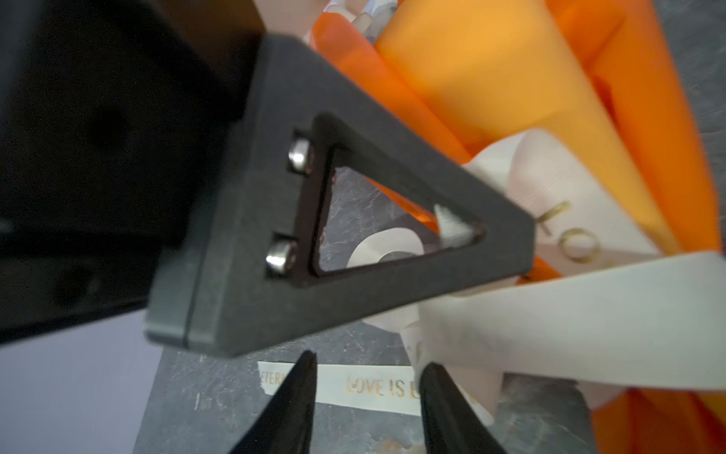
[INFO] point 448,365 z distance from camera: 8.5 cm.
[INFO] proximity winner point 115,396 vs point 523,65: Point 523,65.
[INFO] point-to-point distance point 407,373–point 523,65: 17.4 cm.
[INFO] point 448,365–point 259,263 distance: 7.0 cm.
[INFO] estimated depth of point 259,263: 5.1 cm.
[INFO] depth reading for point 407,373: 17.2 cm.
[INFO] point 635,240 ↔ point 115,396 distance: 61.5 cm.
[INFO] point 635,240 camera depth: 6.4 cm.
